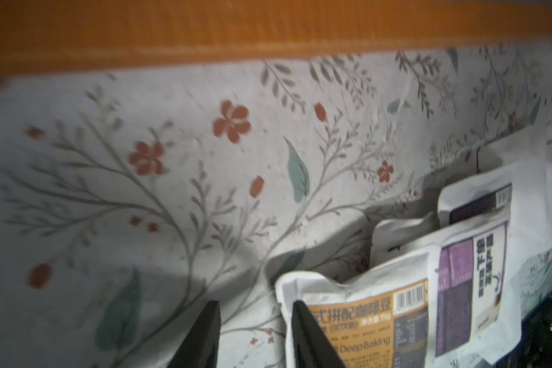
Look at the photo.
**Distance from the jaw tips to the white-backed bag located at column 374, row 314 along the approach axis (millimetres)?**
10

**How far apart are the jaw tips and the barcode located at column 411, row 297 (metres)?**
0.087

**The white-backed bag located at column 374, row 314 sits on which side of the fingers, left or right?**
right

